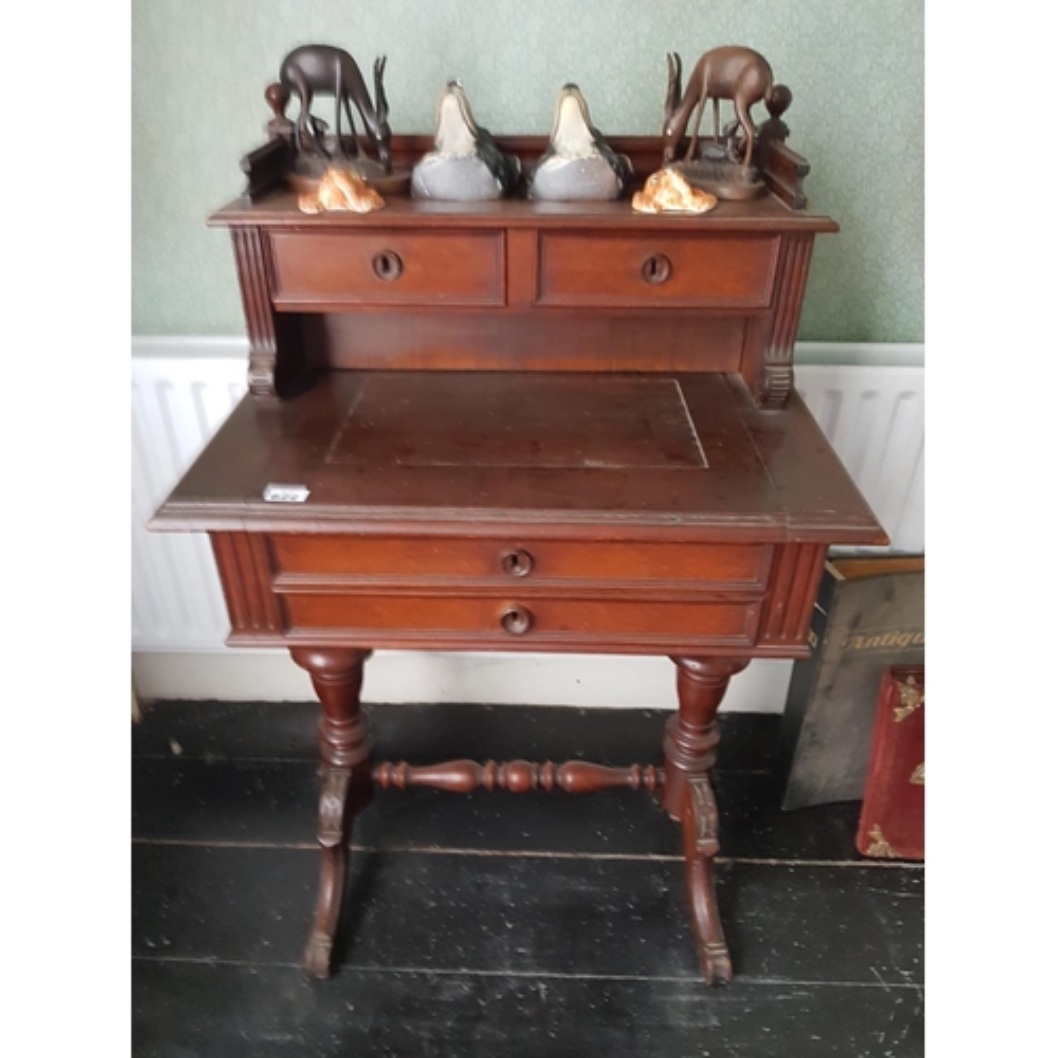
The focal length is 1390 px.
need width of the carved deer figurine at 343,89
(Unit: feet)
around 0.5 feet

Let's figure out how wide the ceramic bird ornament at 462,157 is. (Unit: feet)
around 0.4 feet

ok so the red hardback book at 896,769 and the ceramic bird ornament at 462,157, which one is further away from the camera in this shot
the red hardback book

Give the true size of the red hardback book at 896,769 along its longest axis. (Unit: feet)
around 0.7 feet

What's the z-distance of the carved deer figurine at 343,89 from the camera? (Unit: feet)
around 4.4 feet

